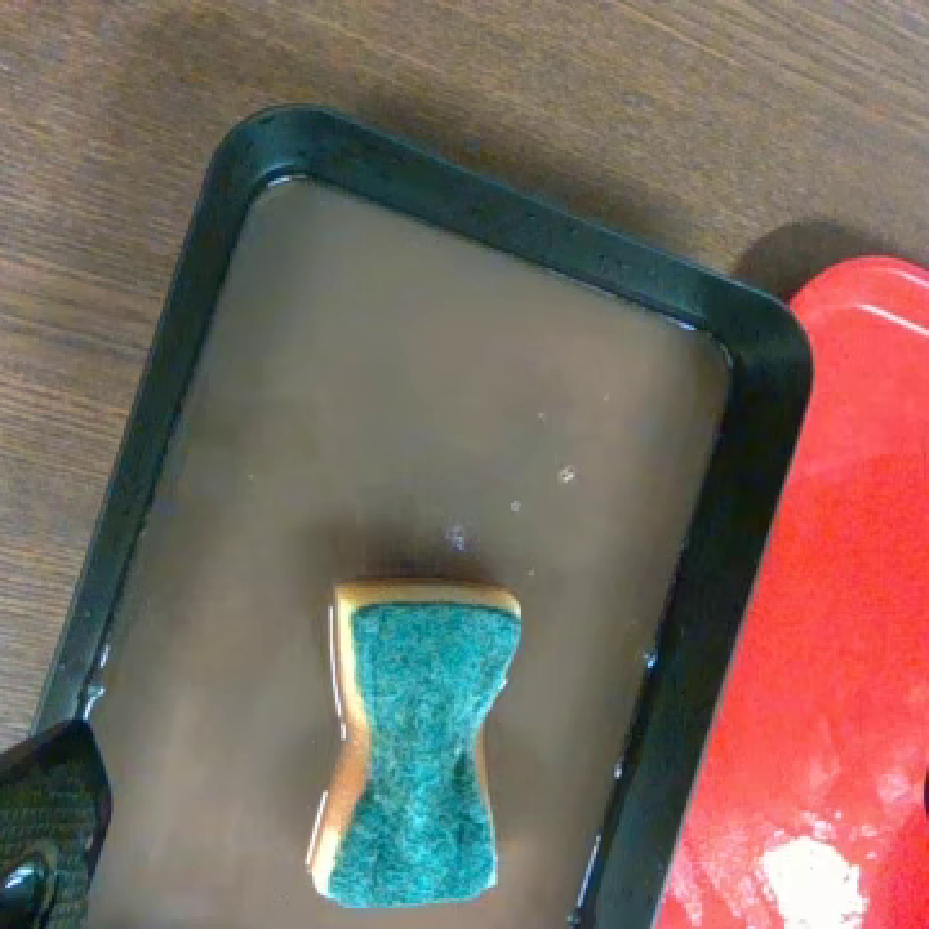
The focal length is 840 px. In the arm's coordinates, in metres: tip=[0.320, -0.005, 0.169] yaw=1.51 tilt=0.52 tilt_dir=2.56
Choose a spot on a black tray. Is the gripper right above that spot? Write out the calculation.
Black tray: pixel (310, 143)
Spot straight below the gripper: (365, 565)
Gap right in the picture ≈ -0.018 m
Gap up in the picture ≈ 0.122 m
Picture right, in the arm's axes = (cos(yaw), sin(yaw)) = (cos(1.51), sin(1.51)) = (0.061, 0.998)
Picture up, in the arm's axes = (-sin(yaw), cos(yaw)) = (-0.998, 0.061)
Move = gap right · picture right + gap up · picture up = -0.018 · (0.061, 0.998) + 0.122 · (-0.998, 0.061) = (-0.123, -0.011) m
Goal = tip + move = (0.320, -0.005) + (-0.123, -0.011) = (0.197, -0.016) m
Length of the move = √((-0.123)² + (-0.011)²) = 0.123 m
Lined up (within 0.02 m)? 0.123 ≥ 0.02, so no
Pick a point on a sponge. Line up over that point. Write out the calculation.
Sponge: pixel (427, 633)
Spot straight below the gripper: (365, 565)
Gap right in the picture ≈ 0.016 m
Gap up in the picture ≈ -0.016 m
Picture right, in the arm's axes = (cos(yaw), sin(yaw)) = (cos(1.51), sin(1.51)) = (0.061, 0.998)
Picture up, in the arm's axes = (-sin(yaw), cos(yaw)) = (-0.998, 0.061)
Move = gap right · picture right + gap up · picture up = 0.016 · (0.061, 0.998) + (-0.016) · (-0.998, 0.061) = (0.017, 0.015) m
Goal = tip + move = (0.320, -0.005) + (0.017, 0.015) = (0.337, 0.010) m
Length of the move = √(0.017² + 0.015²) = 0.023 m
Lined up before the move (within 0.02 m)? 0.023 ≥ 0.02, so no
